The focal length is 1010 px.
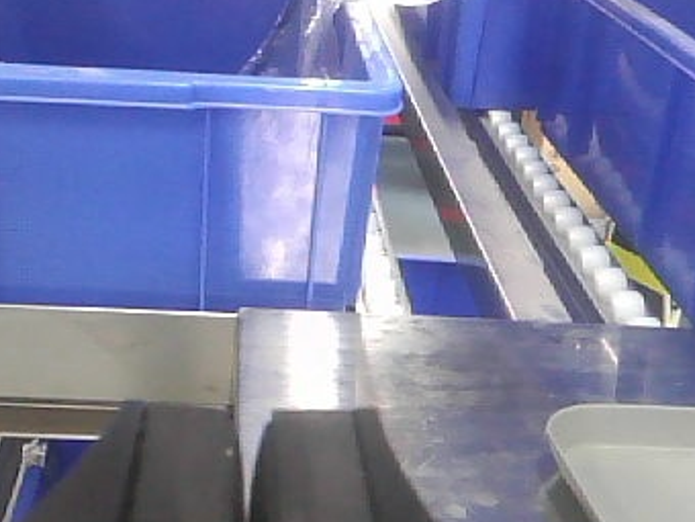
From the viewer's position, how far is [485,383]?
1.705 ft

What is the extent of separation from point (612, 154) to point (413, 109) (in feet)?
0.713

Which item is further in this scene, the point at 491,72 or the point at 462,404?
the point at 491,72

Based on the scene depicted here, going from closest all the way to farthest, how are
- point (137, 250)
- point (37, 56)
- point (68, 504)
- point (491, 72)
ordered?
point (68, 504) < point (137, 250) < point (37, 56) < point (491, 72)

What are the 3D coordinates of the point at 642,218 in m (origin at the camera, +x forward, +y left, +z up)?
(0.767, -0.210, 0.031)

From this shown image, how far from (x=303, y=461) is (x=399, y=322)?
48.2 cm

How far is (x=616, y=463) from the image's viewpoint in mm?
450

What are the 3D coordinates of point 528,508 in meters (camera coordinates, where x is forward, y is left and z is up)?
(0.419, -0.071, -0.098)

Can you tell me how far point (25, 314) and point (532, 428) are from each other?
0.299m

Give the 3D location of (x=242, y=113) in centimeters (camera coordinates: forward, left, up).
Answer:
(55.7, 5.8, 8.2)

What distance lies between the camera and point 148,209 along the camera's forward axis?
22.83 inches

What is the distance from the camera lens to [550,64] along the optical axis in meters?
1.020

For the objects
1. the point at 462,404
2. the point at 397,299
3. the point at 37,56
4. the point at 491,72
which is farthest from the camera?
the point at 491,72

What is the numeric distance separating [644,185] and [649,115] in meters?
0.050

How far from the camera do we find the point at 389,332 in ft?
1.860

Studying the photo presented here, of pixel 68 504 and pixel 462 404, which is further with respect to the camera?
pixel 462 404

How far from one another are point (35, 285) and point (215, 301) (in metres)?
0.109

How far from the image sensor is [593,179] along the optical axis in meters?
0.892

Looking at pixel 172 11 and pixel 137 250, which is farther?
pixel 172 11

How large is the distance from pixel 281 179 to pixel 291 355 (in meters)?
0.108

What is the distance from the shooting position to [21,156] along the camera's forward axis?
0.553 metres

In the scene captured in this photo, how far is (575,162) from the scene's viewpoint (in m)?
0.941

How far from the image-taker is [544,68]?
1.052 m
